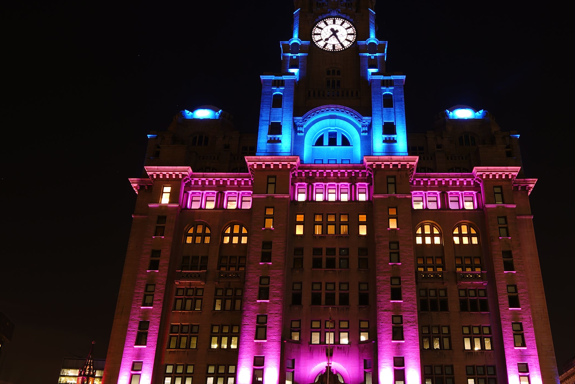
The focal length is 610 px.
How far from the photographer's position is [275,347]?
6894 centimetres

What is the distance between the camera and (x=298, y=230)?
78.1 metres

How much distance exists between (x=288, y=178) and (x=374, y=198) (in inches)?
450

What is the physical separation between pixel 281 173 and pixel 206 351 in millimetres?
23849

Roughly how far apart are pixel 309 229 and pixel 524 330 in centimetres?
2837

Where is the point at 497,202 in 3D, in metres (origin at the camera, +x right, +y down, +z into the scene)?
(27.21, 1.44, 76.88)

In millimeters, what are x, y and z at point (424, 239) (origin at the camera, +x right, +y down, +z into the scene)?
(17658, 6220, 77160)

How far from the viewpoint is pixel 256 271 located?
242 feet

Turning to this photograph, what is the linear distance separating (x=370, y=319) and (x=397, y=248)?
9.31m

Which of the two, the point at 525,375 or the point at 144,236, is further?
the point at 144,236

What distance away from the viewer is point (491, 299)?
7200 cm

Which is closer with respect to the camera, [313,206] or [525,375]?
[525,375]

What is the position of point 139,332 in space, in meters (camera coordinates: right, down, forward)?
(-16.95, 16.34, 73.13)

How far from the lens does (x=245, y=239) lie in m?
79.2

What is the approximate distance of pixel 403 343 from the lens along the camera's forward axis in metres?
68.2

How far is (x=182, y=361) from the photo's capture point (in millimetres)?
72032

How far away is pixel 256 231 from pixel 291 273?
22.2 ft

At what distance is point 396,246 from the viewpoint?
7423 cm

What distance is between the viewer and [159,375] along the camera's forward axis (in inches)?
2801

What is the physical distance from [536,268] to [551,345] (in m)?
9.94
